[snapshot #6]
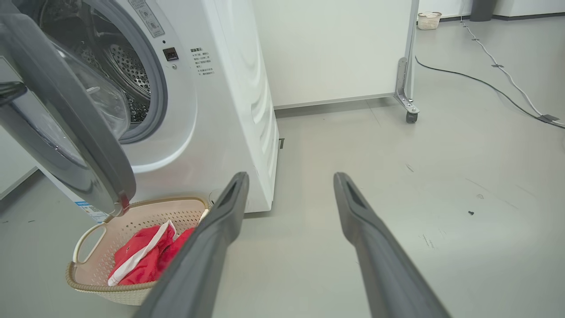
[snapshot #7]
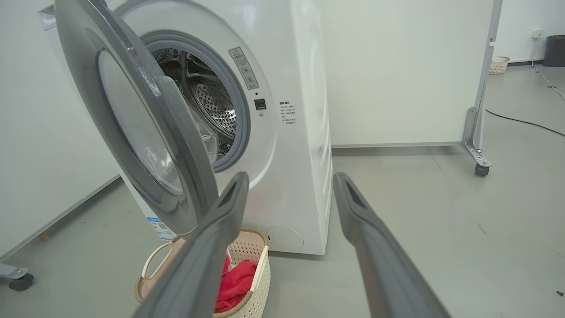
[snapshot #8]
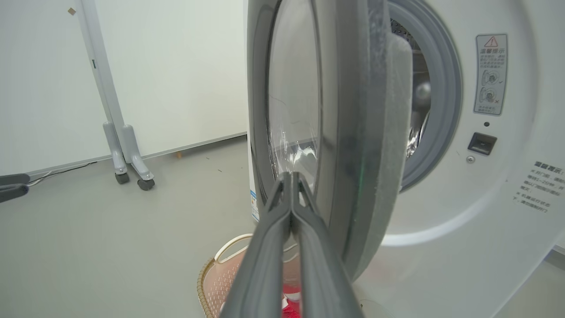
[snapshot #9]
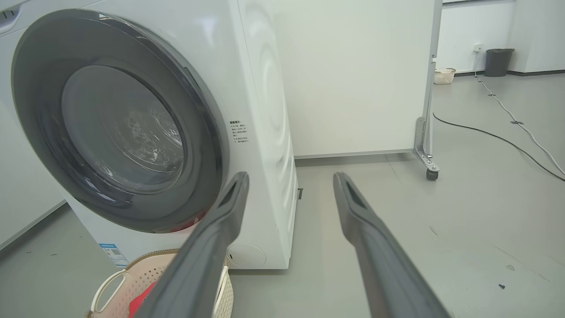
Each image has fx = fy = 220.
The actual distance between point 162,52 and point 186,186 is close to 25.9cm.
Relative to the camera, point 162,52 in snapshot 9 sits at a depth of 33.4cm.
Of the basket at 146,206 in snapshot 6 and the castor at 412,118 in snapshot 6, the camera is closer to the basket.
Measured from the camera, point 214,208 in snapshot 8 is 87.4cm away.
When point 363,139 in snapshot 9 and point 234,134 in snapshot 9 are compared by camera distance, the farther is point 363,139 in snapshot 9.
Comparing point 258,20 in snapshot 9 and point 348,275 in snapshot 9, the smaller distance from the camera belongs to point 258,20 in snapshot 9.
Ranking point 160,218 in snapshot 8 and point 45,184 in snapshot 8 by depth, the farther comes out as point 45,184 in snapshot 8.
